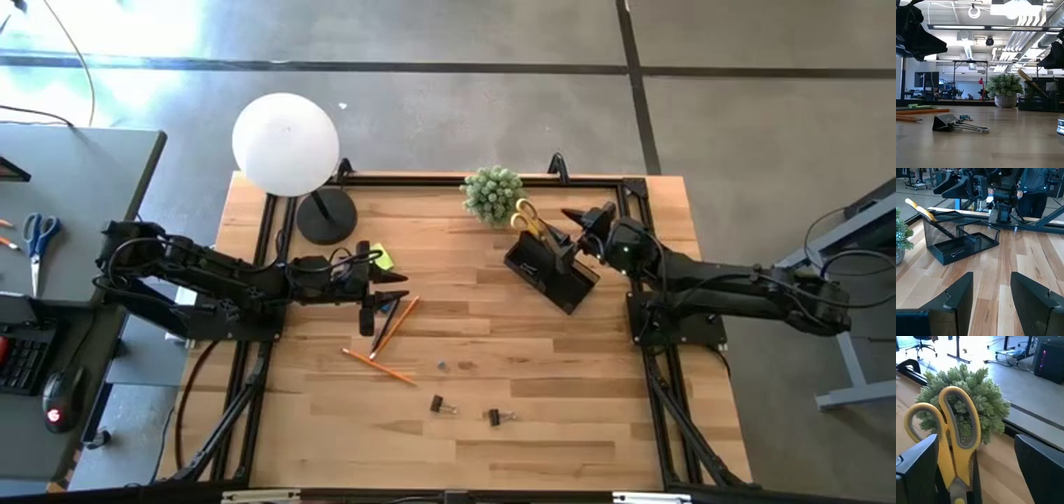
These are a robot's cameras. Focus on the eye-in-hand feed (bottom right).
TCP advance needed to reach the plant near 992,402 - 0.133 meters
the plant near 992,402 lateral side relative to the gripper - right
